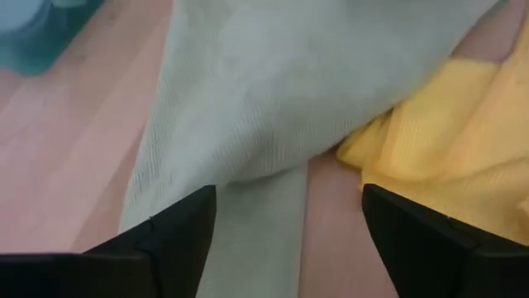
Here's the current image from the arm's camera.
- up-down alignment to the pale green towel at (x=285, y=69), tool frame: up by 2 inches
- end effector tip to the yellow towel at (x=441, y=150) distance: 3 inches
- the pale green towel at (x=285, y=69) approach depth from the jaw tips: 2 inches
